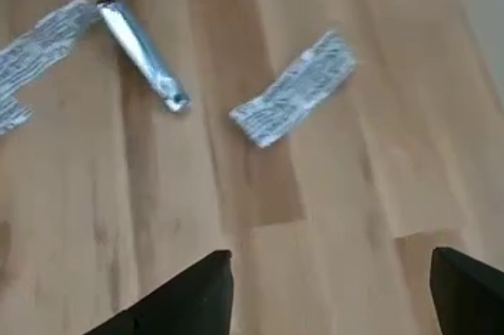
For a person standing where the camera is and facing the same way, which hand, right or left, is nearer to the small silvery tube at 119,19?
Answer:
Left.
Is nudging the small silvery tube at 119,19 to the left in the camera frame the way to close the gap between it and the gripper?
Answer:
No.
